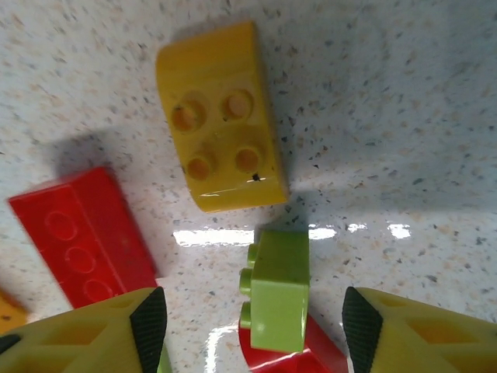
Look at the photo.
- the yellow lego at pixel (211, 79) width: 3.2cm
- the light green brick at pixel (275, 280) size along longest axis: 4.3cm
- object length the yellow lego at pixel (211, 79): 5.7cm
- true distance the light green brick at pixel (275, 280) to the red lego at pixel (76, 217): 7.7cm
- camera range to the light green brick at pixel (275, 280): 9.8cm
